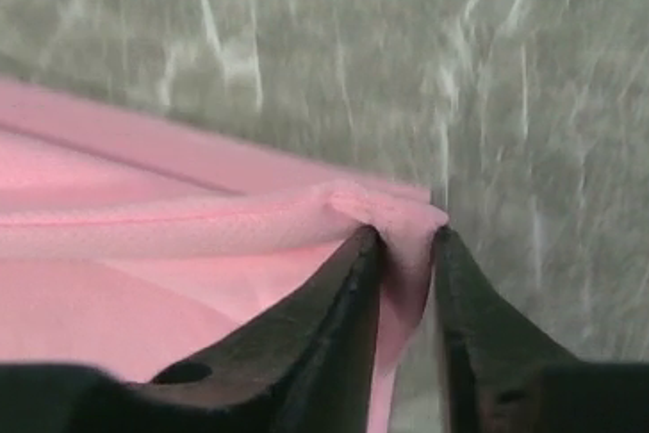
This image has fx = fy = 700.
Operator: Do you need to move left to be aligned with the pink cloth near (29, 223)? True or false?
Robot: True.
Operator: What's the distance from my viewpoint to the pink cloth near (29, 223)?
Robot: It's about 15.6 centimeters away.
